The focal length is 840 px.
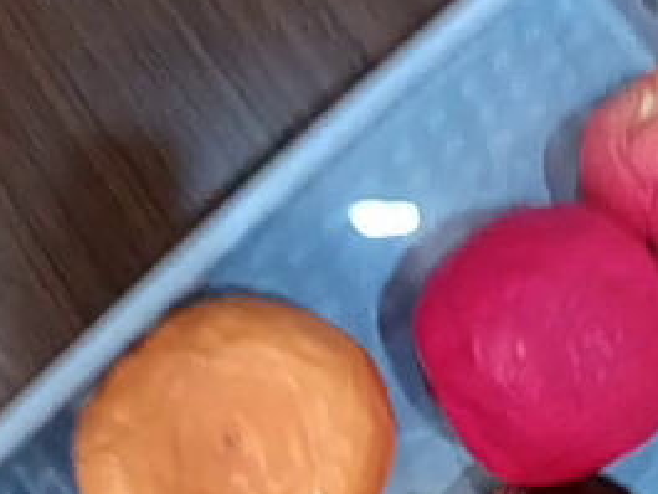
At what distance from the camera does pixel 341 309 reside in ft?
0.84

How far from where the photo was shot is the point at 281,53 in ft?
0.84

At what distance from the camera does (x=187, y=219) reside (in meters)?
0.25

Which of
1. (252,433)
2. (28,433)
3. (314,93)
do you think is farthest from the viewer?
(314,93)

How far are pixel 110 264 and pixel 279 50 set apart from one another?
0.274 feet

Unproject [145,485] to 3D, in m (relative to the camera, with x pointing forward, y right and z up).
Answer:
(0.194, -0.044, -0.057)

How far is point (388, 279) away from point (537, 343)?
0.235 feet

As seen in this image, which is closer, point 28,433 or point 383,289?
point 28,433

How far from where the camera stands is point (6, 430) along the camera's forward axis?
0.540 feet

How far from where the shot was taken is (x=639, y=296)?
0.646ft

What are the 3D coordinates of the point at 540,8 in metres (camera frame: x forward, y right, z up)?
(0.264, 0.070, 0.078)

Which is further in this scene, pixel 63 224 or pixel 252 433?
pixel 63 224

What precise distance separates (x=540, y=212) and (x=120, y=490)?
0.416ft

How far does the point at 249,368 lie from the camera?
0.655ft

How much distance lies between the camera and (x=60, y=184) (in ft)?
0.81

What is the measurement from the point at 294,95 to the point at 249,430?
0.356ft

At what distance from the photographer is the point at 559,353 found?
0.641 feet

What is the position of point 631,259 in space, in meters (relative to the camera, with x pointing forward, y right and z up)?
(0.200, 0.075, -0.003)

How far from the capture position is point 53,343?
24.7 cm

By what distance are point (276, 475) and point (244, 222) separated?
0.07 meters

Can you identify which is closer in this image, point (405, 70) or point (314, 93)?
point (405, 70)

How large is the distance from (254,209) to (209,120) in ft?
0.29

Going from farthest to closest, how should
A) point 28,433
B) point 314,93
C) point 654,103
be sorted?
point 314,93
point 654,103
point 28,433
